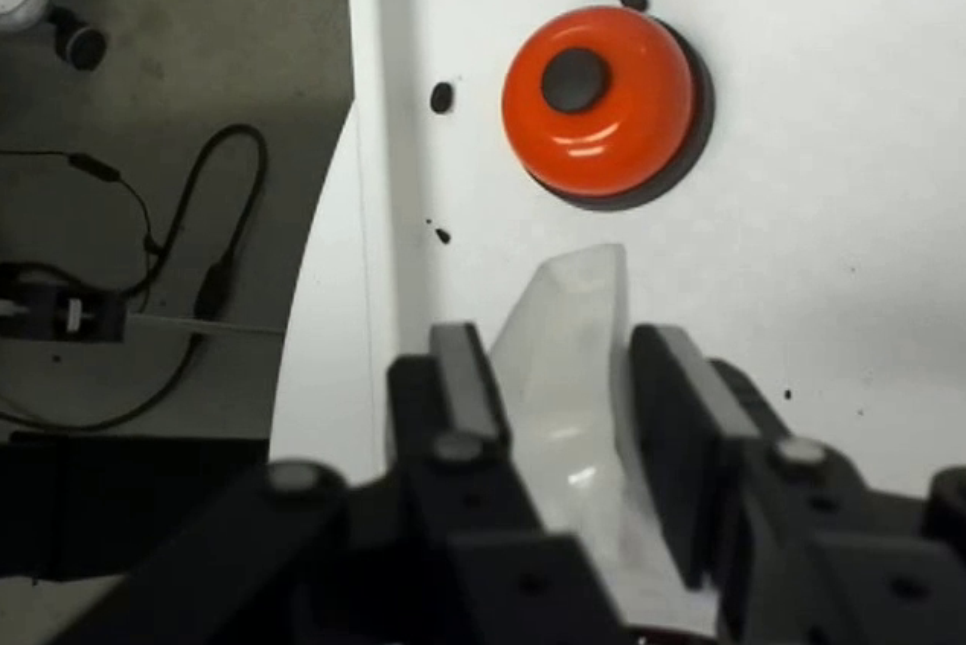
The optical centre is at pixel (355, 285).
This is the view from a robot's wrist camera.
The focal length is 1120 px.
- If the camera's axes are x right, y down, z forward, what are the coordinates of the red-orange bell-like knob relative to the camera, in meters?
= (0.083, -0.058, 0.368)
